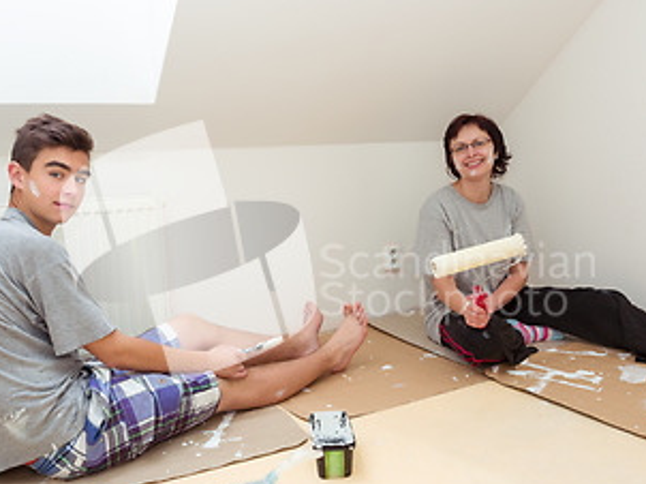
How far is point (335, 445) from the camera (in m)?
1.271
